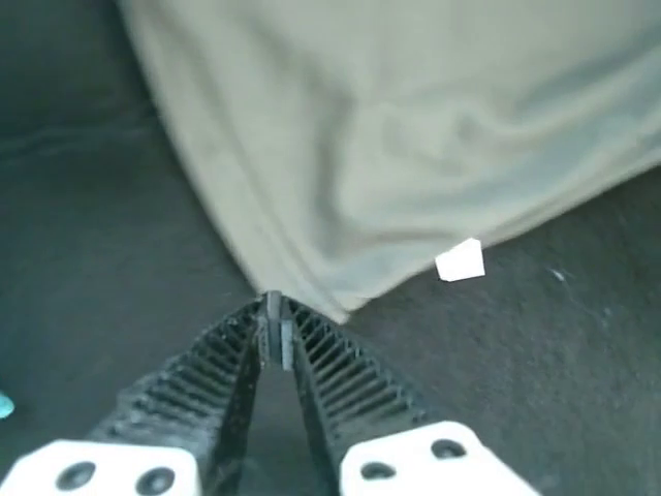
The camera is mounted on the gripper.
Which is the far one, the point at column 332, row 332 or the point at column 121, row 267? point at column 121, row 267
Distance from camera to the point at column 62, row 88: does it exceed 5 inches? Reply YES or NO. YES
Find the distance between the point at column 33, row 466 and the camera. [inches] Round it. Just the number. 3
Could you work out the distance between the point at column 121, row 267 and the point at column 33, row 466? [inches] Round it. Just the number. 6
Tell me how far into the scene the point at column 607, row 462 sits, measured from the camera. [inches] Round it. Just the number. 9
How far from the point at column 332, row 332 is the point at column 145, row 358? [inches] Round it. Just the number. 6
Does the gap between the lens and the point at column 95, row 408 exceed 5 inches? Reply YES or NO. YES
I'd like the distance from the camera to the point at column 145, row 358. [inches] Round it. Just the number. 8
